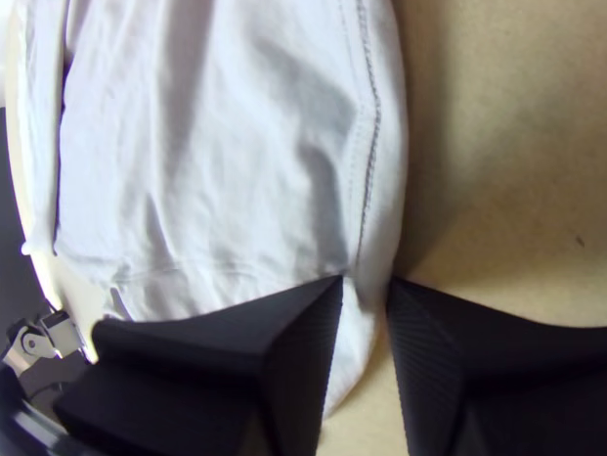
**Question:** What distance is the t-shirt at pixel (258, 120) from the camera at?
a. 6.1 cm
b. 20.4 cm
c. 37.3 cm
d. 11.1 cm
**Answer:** d

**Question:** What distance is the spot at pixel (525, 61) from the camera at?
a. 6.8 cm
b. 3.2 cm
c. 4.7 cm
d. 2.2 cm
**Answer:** a

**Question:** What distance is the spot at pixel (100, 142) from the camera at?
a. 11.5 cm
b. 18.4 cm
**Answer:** b

